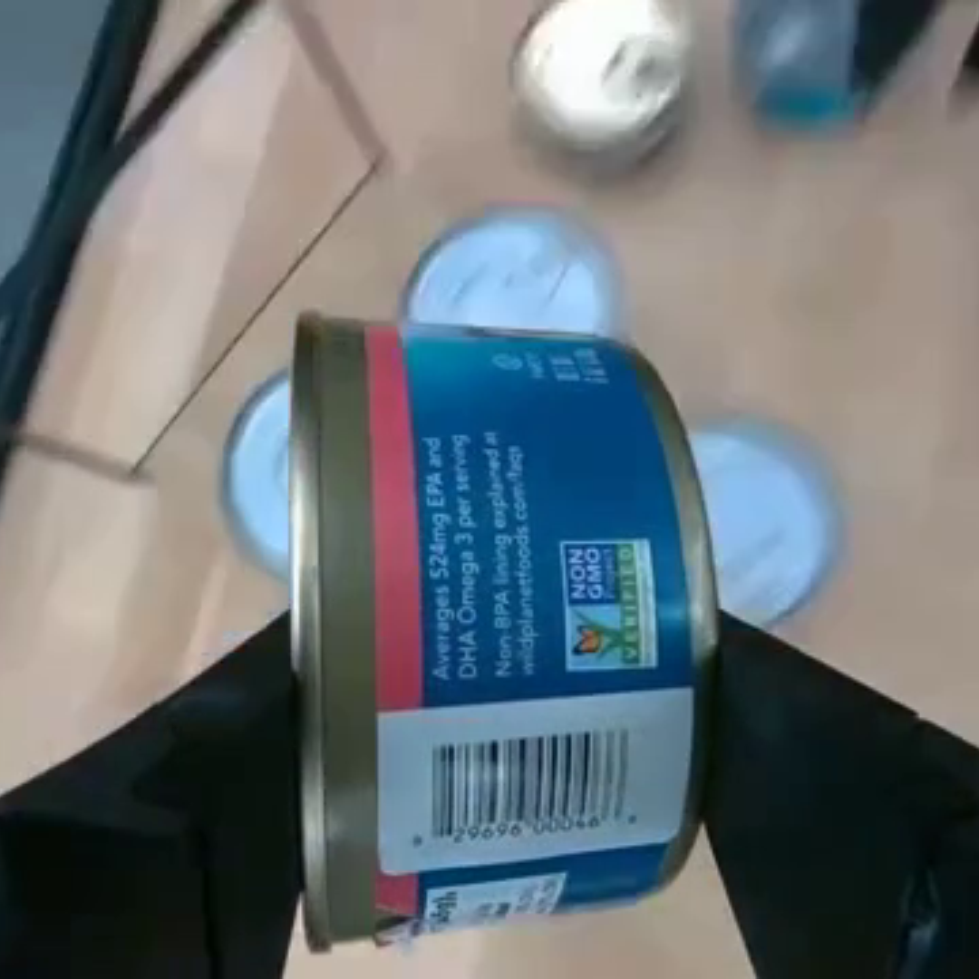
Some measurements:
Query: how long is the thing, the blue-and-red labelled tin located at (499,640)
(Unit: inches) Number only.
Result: 2.6
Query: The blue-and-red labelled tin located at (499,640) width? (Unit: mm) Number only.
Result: 43
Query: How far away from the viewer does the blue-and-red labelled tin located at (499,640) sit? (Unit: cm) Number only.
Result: 8.5
